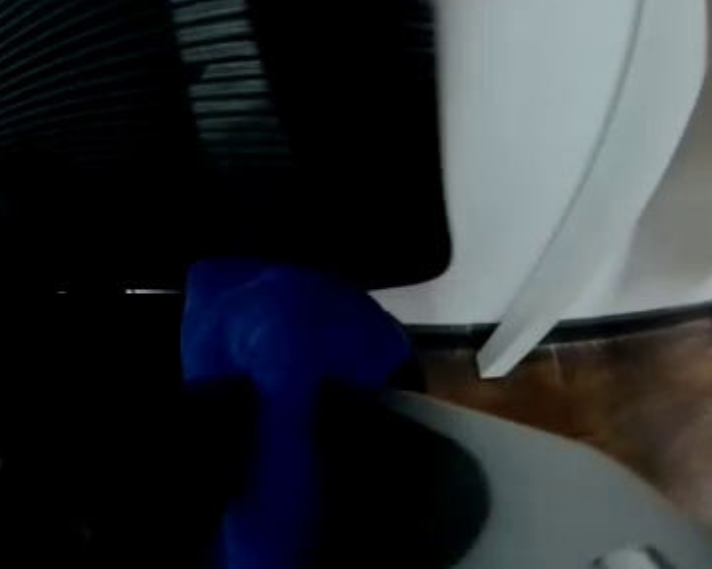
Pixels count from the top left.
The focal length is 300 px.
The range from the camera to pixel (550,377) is 48.8 centimeters.
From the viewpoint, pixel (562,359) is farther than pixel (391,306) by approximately 8.5 centimeters.
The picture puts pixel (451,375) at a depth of 47.9 centimeters.
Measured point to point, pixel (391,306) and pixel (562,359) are 34.5 centimeters apart.
